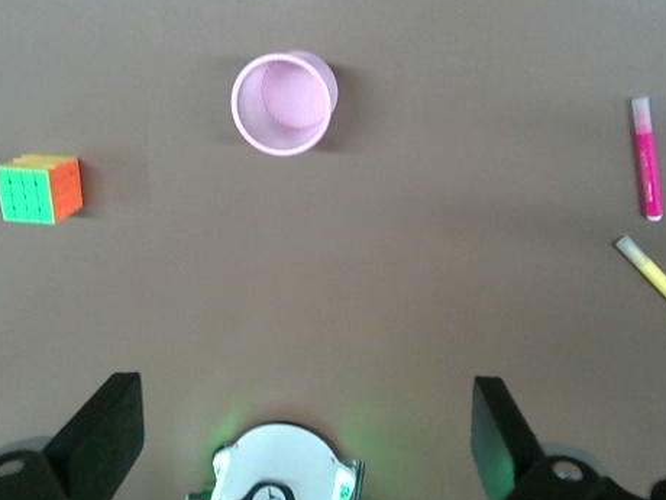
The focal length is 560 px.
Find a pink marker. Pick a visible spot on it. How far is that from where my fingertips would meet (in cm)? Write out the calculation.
Where the fingertips would meet: pixel (307, 411), depth ≈ 16.4 cm
Pink marker: pixel (652, 199), depth ≈ 57.8 cm
Ahead = object depth - fingertip depth = 57.8 - 16.4 = 41.4 cm
Right of the fingertips ≈ 33.1 cm
Down from the fingertips ≈ -6.2 cm
Total distance = sqrt(ahead^2 + right^2 + down^2) = sqrt(41.4^2 + 33.1^2 + (-6.2)^2) = 53.4 cm
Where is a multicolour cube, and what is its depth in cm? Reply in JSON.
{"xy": [38, 184], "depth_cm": 58.2}
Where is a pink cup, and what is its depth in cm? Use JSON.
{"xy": [285, 92], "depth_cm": 58.0}
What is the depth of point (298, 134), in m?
0.566
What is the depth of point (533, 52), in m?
0.553
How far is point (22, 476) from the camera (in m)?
0.102
